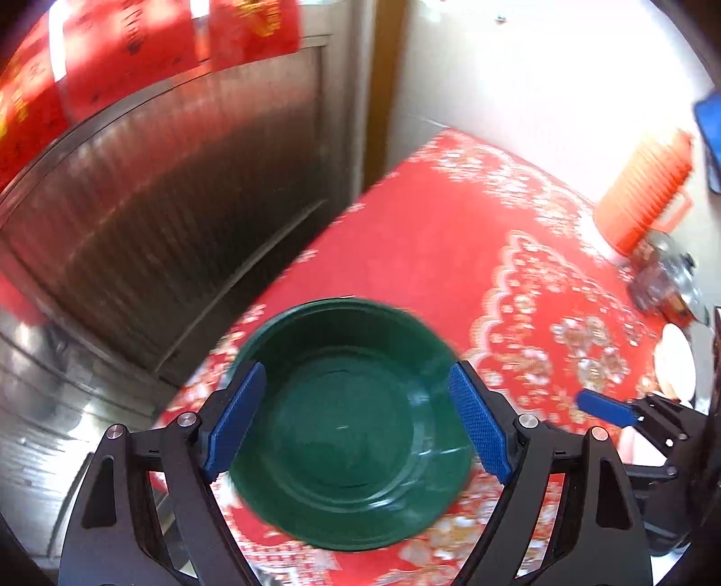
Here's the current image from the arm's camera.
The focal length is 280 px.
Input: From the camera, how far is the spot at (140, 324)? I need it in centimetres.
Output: 34.9 cm
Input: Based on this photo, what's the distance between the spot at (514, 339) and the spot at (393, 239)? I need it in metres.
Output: 0.184 m
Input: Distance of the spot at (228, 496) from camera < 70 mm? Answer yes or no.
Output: no
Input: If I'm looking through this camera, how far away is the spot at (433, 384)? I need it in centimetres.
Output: 19.4 cm
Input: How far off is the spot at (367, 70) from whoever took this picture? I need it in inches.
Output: 18.3 in
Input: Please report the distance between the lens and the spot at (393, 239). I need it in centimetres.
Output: 33.1 cm
